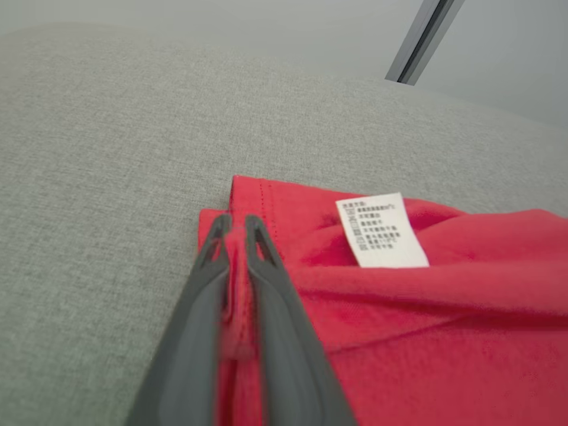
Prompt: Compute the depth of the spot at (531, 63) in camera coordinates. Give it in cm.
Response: About 62.7 centimeters.

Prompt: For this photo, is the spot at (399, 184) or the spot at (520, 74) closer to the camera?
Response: The spot at (399, 184).

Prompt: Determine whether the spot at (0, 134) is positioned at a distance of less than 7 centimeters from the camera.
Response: No.

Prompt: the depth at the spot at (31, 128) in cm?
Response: About 15.8 centimeters.

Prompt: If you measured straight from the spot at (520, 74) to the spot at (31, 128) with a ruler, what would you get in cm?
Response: About 84.8 centimeters.

